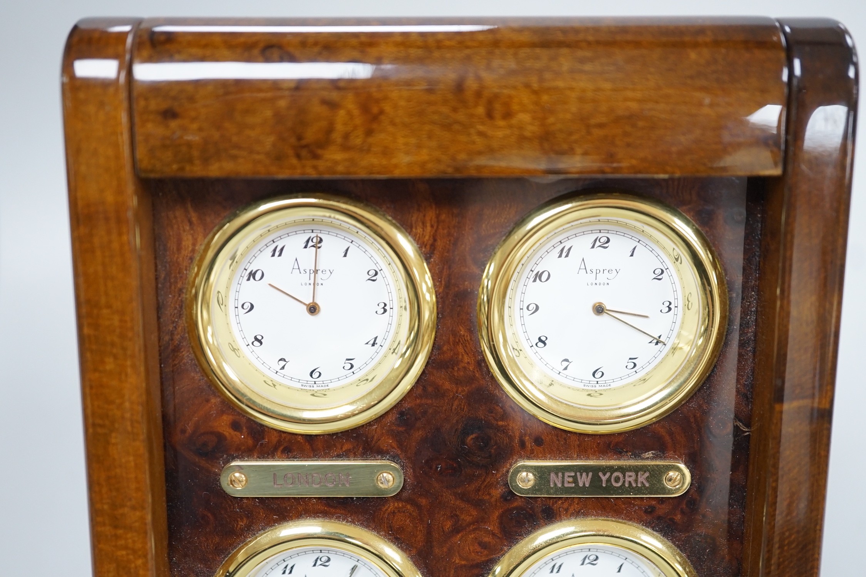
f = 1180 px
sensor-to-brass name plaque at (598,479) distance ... 10.6 inches.
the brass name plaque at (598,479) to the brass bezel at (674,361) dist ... 1.3 inches.
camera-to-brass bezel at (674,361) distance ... 10.5 inches.
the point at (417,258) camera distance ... 10.2 inches.
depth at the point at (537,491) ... 10.6 inches.
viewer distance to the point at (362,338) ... 10.4 inches.
